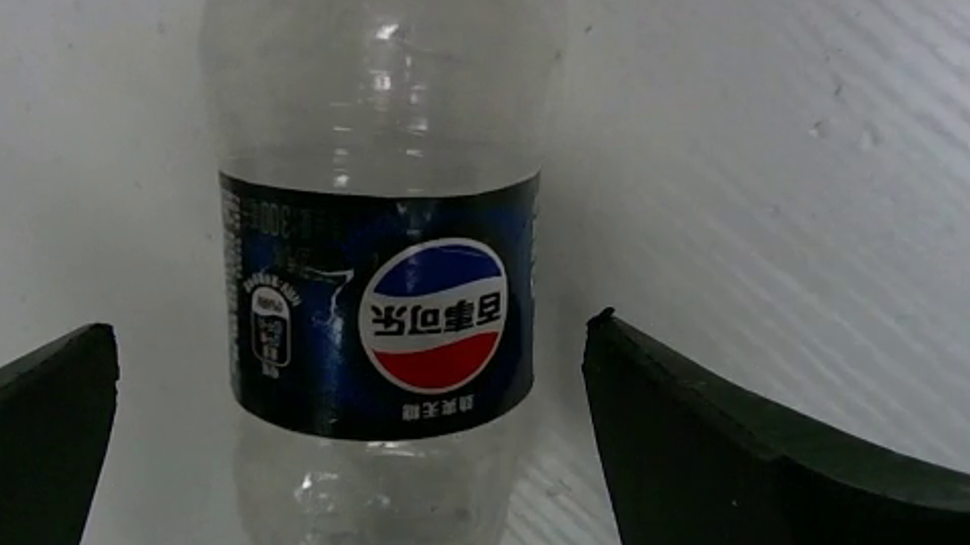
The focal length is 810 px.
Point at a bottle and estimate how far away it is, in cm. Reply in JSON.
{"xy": [381, 43], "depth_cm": 12.5}
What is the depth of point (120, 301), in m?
0.210
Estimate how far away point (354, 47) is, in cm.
12.5
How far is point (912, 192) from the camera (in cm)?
14.3
